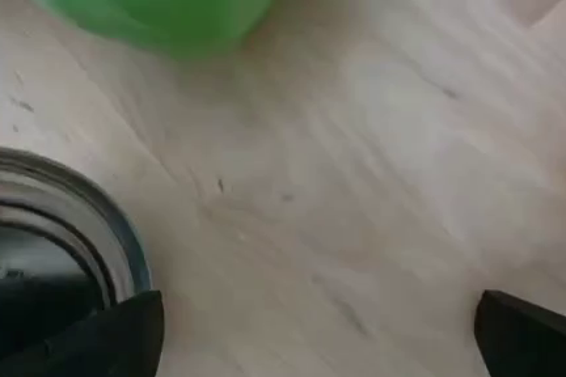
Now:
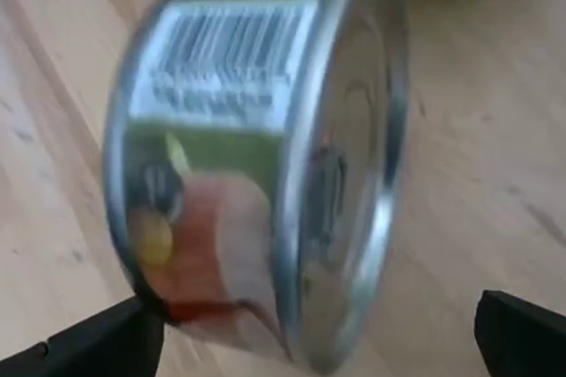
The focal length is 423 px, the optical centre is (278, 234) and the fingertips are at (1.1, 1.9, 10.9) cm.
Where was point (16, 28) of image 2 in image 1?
out of view
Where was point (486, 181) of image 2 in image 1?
[293, 270]
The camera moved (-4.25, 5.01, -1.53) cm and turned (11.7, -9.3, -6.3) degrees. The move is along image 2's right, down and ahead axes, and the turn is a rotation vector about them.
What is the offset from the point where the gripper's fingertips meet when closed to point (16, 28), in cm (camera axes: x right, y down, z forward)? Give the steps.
Match in image 1: out of view, so can't triangulate
Depth ≈ 22.5 cm
Right of the camera ≈ -14.2 cm
Down from the camera ≈ -11.2 cm
Offset = (right, down, depth) - fingertips = (-14.2, -11.2, 22.5) - (1.1, 1.9, 10.9) = (-15.3, -13.1, 11.6) cm
Between the fingers? no
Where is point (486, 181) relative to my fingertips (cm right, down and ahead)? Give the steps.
Match in image 1: (293, 270)
Lens distortion: small
With the camera's turn undone = (293, 270) rotated by (-11.7, 9.3, 6.3) degrees = (356, 367)
Parallax in y = 367 - 181 = 186 px
Pixels from centre = 367 - 234 = 133 px
Depth = (focal length * move down - pixels from centre * move ahead) / parallax = (423 * 5.01 - 133 * (-1.53)) / 186 = (2119.23 - (-203.49)) / 186 = 2322.72 / 186 = 12.5 cm
Right of the camera = (x - centre x) * depth / focal length = (486 - 278) * 12.5 / 423 = 6.1 cm
Down from the camera = (y - centre y) * depth / focal length = (181 - 234) * 12.5 / 423 = -1.6 cm
Offset = (right, down, depth) - fingertips = (6.1, -1.6, 12.5) - (1.1, 1.9, 10.9) = (5.0, -3.5, 1.6) cm
Between the fingers? no
